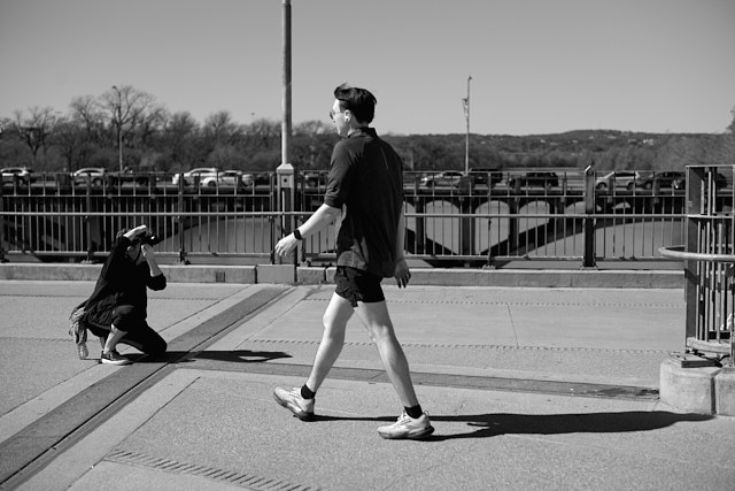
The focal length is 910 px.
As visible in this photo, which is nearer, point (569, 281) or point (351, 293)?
point (351, 293)

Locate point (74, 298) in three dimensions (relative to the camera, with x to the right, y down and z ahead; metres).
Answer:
(-3.69, 0.66, 11.43)

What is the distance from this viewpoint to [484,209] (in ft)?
107

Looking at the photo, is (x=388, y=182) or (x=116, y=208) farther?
(x=116, y=208)

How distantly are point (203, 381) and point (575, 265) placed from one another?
1286 centimetres

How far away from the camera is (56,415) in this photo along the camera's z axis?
19.9 ft

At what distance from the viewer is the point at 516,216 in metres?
12.9

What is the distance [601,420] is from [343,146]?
242cm

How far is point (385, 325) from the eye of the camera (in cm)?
536

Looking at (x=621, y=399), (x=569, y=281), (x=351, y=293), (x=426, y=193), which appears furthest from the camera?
(x=426, y=193)

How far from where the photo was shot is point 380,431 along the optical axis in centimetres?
547

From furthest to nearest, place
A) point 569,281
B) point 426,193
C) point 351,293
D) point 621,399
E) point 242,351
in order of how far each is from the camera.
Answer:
point 426,193, point 569,281, point 242,351, point 621,399, point 351,293

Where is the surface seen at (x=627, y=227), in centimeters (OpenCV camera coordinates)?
(790, -56, 2761)

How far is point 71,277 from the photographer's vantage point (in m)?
13.2

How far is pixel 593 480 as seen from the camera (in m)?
4.79

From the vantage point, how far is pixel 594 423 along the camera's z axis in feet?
18.9

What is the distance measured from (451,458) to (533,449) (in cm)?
51

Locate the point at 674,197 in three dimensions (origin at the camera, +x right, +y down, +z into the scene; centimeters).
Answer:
(598, -94, 1770)

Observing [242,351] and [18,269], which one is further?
[18,269]

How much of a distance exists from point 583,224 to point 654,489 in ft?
29.5

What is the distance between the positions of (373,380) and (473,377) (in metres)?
0.77

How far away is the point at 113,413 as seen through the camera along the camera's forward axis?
6102 mm

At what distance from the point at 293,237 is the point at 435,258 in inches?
344
